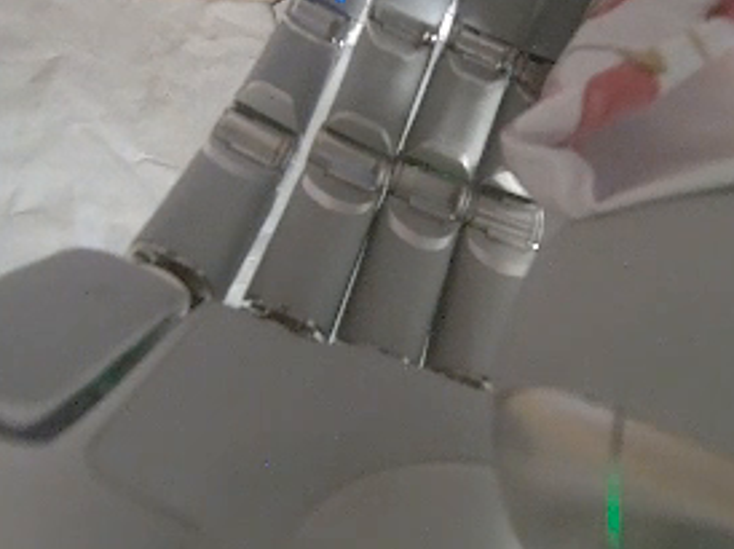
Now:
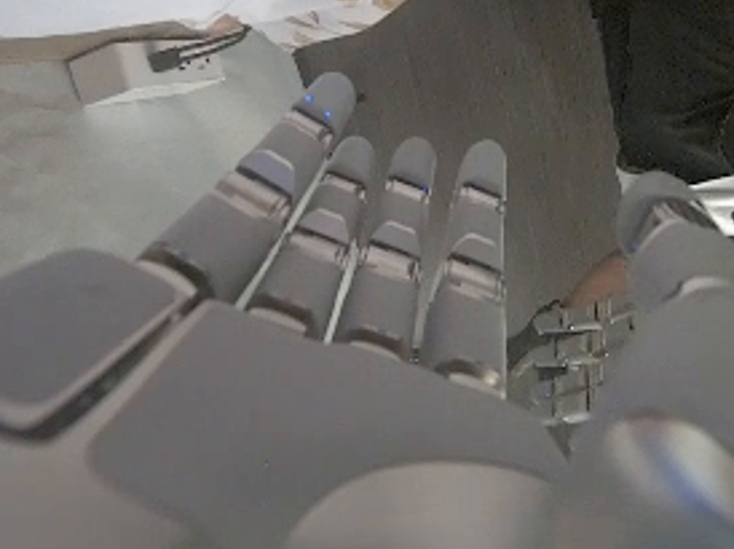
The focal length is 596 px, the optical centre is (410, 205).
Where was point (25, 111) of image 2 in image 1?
[240, 37]
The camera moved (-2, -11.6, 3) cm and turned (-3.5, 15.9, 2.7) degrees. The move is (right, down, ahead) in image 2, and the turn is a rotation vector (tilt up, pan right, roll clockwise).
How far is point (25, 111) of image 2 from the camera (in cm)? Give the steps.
Match in image 1: (240, 37)
Lens distortion: small, but non-square pixels can throw off triangulation
Depth: about 53.0 cm
